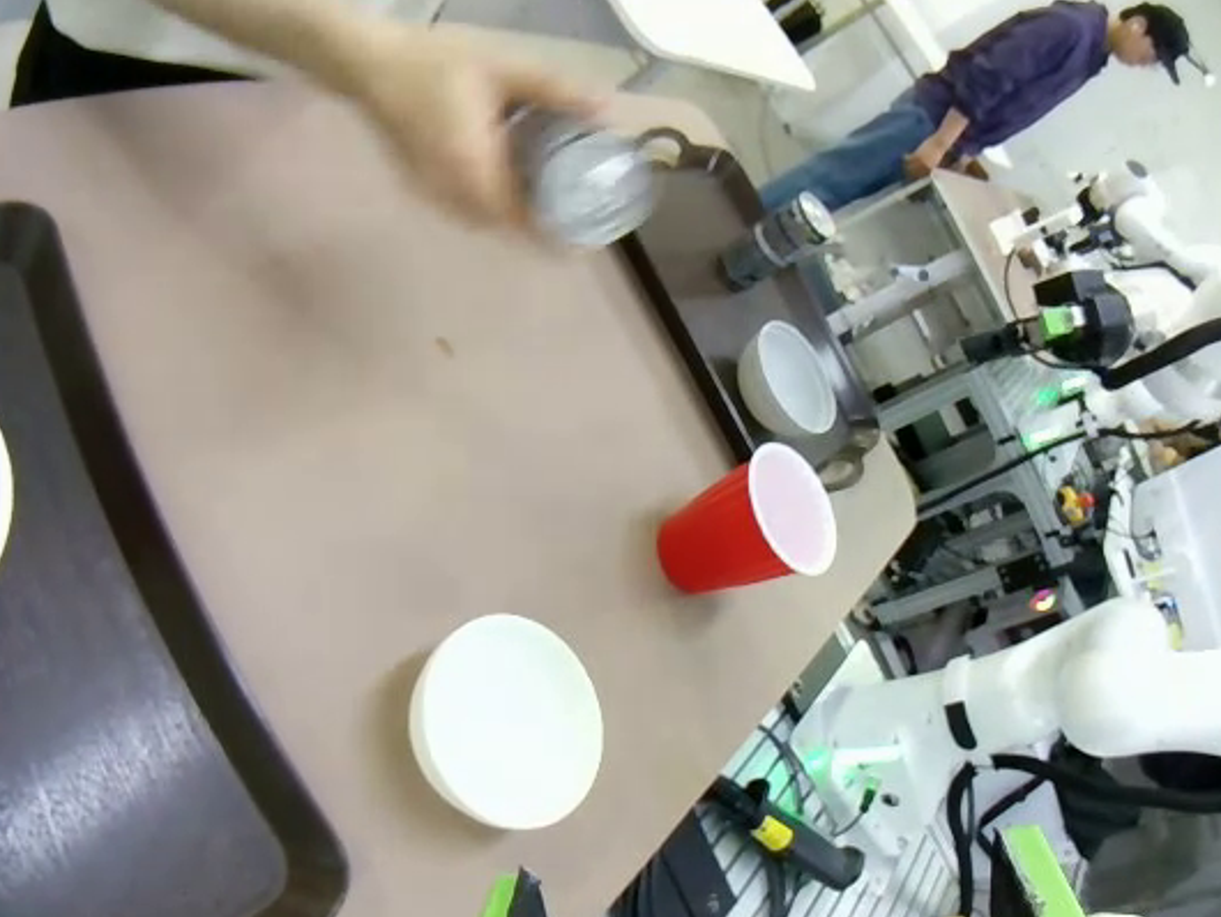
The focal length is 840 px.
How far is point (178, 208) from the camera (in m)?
0.382
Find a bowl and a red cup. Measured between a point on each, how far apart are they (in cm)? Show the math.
Bowl: pixel (784, 383), depth ≈ 74.4 cm
Red cup: pixel (763, 526), depth ≈ 54.4 cm
Difference in the image plane ≈ 13.8 cm
Depth difference = 74.4 − 54.4 = 20.0 cm
Total distance = √(difference in the image plane² + depth difference²) = √(13.8² + 20.0²) = 24.3 cm
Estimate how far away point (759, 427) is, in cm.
76.7
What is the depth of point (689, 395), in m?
0.720
